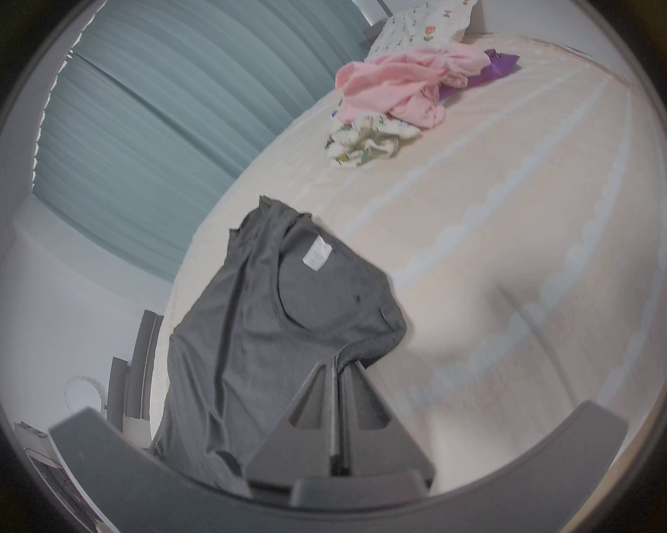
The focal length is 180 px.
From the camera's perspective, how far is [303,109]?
1.08m

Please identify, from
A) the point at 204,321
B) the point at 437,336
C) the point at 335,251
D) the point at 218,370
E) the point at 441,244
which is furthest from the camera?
the point at 204,321

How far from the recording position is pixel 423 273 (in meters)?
0.12

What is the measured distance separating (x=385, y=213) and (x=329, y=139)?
17.9cm

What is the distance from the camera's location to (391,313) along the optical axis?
0.12 meters

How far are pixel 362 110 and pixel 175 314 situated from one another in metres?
0.89

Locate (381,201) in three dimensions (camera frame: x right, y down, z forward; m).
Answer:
(0.050, -0.068, 0.177)

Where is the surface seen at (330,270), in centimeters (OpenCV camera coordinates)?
(-0.2, 0.4, 17.4)

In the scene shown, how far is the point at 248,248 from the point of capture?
0.29 metres

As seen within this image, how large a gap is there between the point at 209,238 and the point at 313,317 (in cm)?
74.6

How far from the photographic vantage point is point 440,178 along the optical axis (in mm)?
146

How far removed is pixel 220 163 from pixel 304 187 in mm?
1416

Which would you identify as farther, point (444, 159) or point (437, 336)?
point (444, 159)

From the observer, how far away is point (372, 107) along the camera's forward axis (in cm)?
19.8

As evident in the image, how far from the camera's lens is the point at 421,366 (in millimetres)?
98

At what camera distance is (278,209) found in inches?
11.26

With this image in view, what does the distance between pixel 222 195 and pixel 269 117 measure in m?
0.78

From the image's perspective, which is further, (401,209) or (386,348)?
(401,209)

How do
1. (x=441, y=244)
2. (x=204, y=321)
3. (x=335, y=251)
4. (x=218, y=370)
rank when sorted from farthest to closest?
(x=204, y=321) → (x=218, y=370) → (x=335, y=251) → (x=441, y=244)

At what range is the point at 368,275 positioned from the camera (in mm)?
146

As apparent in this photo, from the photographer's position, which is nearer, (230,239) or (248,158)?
(230,239)

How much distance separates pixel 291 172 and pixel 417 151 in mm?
302

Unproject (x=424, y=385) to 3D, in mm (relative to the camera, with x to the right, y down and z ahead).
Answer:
(56, 73, 92)
